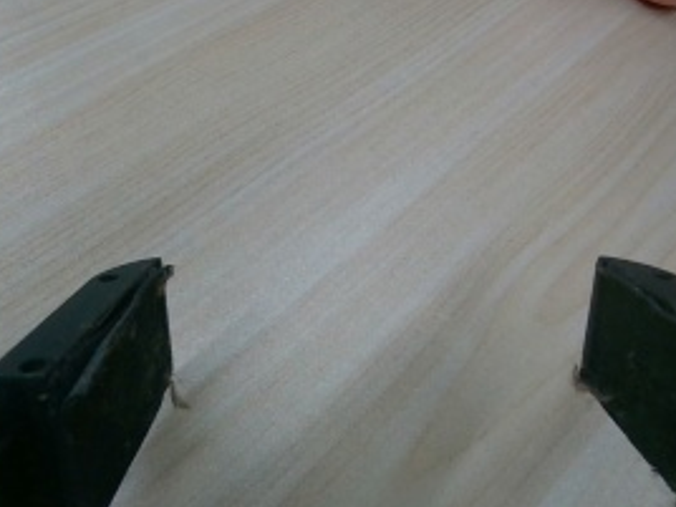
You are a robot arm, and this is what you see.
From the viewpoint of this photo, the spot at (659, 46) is 8 inches away.
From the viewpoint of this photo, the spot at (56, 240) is 5 inches away.
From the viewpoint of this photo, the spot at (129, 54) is 6 inches away.
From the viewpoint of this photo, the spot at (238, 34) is 7 inches away.
